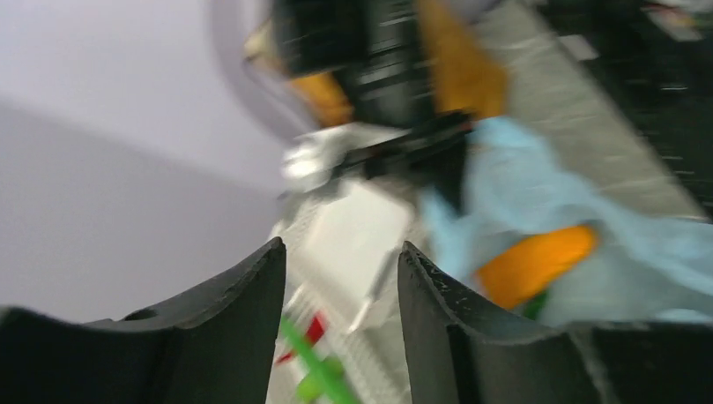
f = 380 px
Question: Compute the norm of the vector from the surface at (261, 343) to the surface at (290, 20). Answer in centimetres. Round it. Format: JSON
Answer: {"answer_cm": 21}

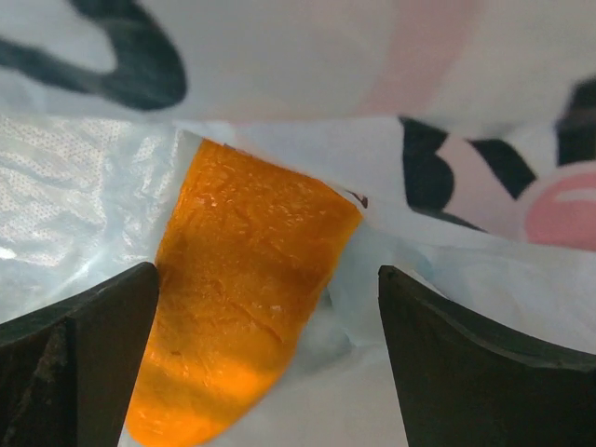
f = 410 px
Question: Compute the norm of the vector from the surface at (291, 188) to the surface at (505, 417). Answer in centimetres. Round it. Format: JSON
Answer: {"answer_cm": 10}

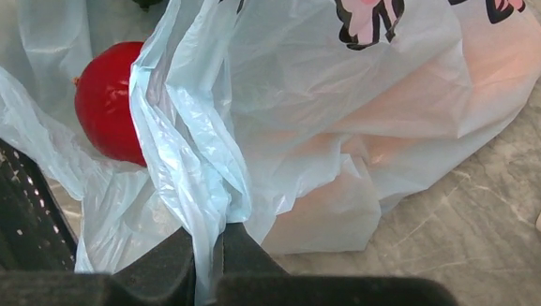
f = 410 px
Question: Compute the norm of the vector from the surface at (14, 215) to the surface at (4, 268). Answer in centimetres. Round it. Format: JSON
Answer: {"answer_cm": 4}

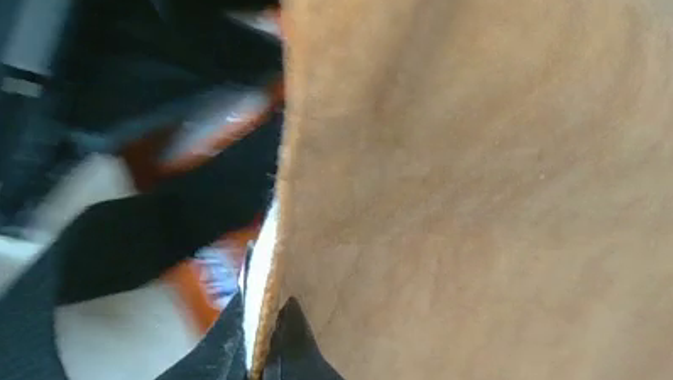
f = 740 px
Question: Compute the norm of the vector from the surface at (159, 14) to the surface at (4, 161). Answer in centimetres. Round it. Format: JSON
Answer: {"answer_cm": 8}

